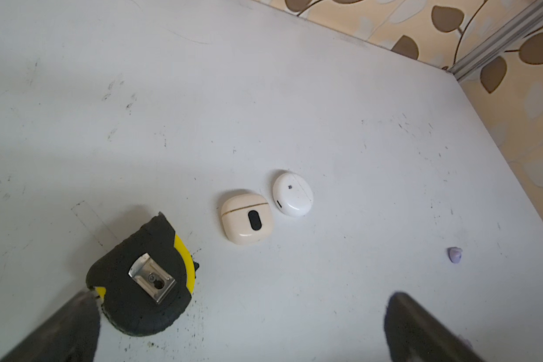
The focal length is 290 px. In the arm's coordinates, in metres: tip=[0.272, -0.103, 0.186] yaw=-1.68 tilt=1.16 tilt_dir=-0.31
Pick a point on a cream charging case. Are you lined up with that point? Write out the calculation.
Cream charging case: pixel (245, 211)
Where the gripper would land if lowered straight down: (141, 354)
Error right in the picture ≈ 0.073 m
Error up in the picture ≈ 0.110 m
Picture right, in the arm's axes = (cos(yaw), sin(yaw)) = (cos(-1.68), sin(-1.68)) = (-0.109, -0.994)
Picture up, in the arm's axes = (-sin(yaw), cos(yaw)) = (0.994, -0.109)
Move = error right × picture right + error up × picture up = 0.073 × (-0.109, -0.994) + 0.110 × (0.994, -0.109) = (0.101, -0.085) m
Target = tip + move = (0.272, -0.103) + (0.101, -0.085) = (0.373, -0.188) m
Length of the move = √(0.101² + (-0.085)²) = 0.132 m
Lined up (within 0.02 m)? 0.132 ≥ 0.02, so no
